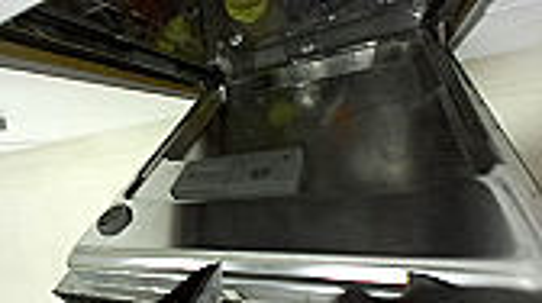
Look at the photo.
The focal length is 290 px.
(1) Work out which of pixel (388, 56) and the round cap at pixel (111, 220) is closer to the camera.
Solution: The round cap at pixel (111, 220).
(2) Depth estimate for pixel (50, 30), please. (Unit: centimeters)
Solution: About 44.8 centimeters.
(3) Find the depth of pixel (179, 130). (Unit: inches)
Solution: About 26.1 inches.
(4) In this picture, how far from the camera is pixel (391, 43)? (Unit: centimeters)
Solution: About 63.0 centimeters.
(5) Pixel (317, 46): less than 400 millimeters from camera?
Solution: No.
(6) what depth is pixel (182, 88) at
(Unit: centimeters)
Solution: About 75.4 centimeters.
